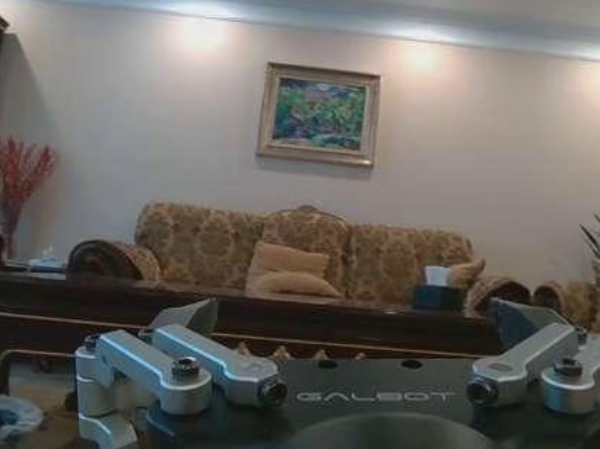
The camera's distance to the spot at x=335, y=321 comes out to 1.6 metres.
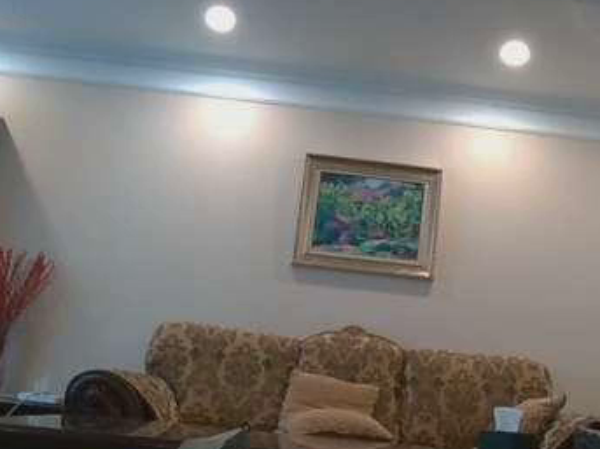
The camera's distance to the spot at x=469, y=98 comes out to 4.1 metres.
